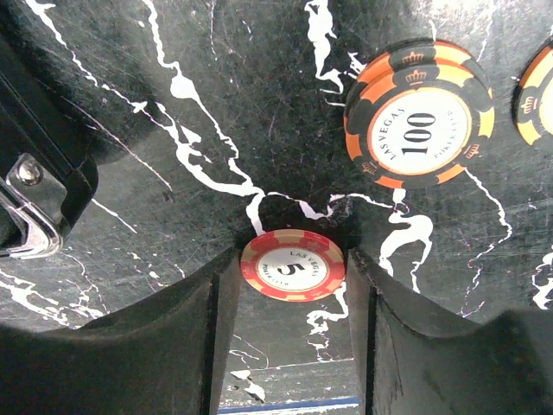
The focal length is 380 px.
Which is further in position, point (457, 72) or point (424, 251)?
point (424, 251)

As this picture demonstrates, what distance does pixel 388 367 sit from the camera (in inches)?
3.11

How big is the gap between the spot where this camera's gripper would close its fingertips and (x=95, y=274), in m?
0.090

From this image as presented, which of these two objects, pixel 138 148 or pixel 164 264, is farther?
pixel 164 264

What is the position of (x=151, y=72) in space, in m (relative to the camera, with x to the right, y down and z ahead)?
(-0.033, -0.036, 0.103)

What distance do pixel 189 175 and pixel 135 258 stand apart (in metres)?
0.056

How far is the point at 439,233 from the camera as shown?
0.136 m

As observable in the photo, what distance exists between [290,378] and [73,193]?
0.192 m

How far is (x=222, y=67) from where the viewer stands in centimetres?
10.0

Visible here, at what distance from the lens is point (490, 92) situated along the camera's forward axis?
9.3 cm

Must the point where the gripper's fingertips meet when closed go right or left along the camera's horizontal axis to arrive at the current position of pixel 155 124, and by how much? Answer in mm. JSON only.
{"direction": "left", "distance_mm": 42}

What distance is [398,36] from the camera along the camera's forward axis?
8.9 cm

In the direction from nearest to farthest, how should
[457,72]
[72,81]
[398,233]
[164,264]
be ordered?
[457,72] → [72,81] → [398,233] → [164,264]

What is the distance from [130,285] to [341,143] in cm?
12.1

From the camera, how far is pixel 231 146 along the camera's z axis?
0.385 feet

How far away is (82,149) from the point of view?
0.110 metres

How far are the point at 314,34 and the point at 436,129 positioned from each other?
0.134ft

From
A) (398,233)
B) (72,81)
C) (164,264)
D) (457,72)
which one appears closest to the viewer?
(457,72)

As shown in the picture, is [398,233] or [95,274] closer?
[398,233]

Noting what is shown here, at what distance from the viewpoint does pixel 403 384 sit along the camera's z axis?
6.7 centimetres

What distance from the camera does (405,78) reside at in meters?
0.089

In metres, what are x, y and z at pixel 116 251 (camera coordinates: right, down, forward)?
(-0.065, 0.018, 0.159)

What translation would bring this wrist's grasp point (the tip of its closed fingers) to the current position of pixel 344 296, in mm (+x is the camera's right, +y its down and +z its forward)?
(25, 21, 19)

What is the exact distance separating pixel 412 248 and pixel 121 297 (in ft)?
0.447

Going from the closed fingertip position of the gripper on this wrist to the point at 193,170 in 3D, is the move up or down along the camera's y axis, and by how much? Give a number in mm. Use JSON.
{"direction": "up", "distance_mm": 31}

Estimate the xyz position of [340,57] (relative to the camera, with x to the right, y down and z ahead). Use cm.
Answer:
(1.6, -3.8, 9.4)

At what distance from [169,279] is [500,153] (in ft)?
0.458
